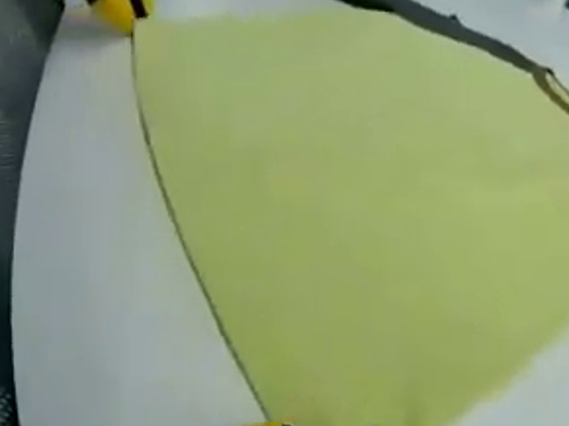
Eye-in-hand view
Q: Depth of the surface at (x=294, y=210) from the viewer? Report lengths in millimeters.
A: Depth: 200 mm.
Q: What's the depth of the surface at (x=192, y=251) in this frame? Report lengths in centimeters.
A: Its depth is about 18 cm.
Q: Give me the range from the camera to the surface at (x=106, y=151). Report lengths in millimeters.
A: That's 219 mm.
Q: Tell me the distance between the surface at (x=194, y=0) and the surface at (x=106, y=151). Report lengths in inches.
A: Looks like 10 in.
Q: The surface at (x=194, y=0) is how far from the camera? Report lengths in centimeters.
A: 39 cm or so.
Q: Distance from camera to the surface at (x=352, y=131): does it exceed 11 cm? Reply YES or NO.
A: YES.
